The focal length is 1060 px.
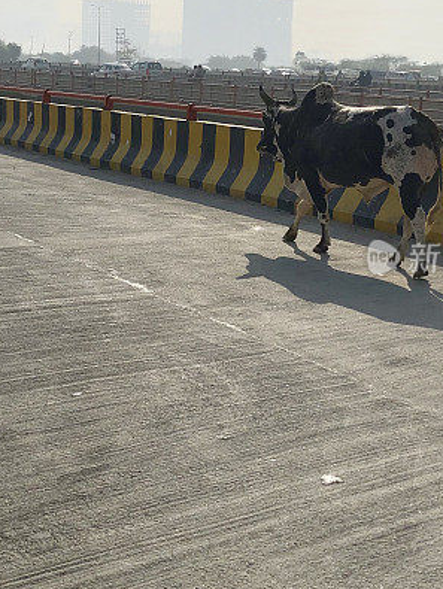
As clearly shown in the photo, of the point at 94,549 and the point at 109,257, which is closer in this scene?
the point at 94,549

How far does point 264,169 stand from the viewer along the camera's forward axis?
50.0 feet

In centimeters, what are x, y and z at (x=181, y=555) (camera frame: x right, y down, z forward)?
(-17, 107, 439)

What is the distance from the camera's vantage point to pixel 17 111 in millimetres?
23531

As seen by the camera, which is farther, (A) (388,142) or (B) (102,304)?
(A) (388,142)

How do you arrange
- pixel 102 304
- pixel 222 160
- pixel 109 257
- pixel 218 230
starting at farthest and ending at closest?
pixel 222 160
pixel 218 230
pixel 109 257
pixel 102 304

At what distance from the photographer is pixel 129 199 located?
48.9ft

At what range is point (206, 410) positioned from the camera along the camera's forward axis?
6.09 meters

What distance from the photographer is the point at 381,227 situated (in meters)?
12.8

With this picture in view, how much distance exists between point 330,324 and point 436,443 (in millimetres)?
2549

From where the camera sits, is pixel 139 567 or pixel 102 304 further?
pixel 102 304

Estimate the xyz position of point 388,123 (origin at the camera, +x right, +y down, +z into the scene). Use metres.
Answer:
(1.66, -1.71, 10.58)

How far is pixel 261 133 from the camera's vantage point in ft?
47.5

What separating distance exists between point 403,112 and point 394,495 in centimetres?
633

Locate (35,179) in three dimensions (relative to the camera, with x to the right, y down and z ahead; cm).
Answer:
(-296, -183, 1673)

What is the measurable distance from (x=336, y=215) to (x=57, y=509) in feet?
30.2

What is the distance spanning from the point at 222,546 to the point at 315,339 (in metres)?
3.38

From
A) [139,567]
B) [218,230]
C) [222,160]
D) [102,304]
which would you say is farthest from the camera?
[222,160]

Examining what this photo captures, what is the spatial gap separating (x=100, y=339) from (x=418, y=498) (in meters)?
3.05

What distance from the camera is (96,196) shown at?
49.3 feet

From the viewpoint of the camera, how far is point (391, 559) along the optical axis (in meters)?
4.45

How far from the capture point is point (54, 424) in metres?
5.77

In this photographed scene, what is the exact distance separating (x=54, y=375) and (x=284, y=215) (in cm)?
783
